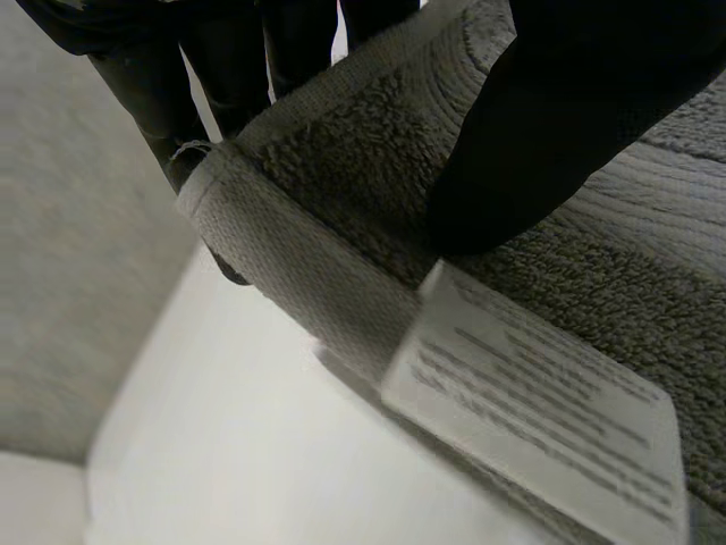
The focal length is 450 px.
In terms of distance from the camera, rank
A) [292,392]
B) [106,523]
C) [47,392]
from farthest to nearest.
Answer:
1. [47,392]
2. [106,523]
3. [292,392]

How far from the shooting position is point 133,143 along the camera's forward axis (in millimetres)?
581

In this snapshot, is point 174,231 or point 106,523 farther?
point 174,231

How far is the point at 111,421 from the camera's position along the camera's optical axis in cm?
58.4

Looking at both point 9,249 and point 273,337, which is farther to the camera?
point 9,249

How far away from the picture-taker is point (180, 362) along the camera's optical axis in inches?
19.32

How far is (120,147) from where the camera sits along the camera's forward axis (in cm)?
57.3

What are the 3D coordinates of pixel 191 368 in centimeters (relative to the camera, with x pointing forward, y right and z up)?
(46.3, -18.0, -9.6)

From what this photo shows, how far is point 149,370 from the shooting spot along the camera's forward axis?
0.561 m

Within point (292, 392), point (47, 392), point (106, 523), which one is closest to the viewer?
point (292, 392)

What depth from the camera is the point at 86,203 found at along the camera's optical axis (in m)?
0.561

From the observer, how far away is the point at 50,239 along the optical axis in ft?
1.788

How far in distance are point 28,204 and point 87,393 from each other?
0.252 metres

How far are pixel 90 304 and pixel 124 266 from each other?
0.212 feet

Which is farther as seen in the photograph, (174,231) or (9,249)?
(174,231)

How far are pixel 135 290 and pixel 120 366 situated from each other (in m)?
0.107

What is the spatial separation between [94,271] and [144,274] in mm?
60

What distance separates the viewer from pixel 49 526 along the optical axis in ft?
1.499

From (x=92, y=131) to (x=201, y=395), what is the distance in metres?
0.374

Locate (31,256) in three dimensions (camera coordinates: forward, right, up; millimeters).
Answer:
(537, -405, 25)

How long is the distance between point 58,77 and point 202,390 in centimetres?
42.0

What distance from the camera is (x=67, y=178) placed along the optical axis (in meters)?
0.546

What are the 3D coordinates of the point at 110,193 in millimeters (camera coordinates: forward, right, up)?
(575, -329, 108)
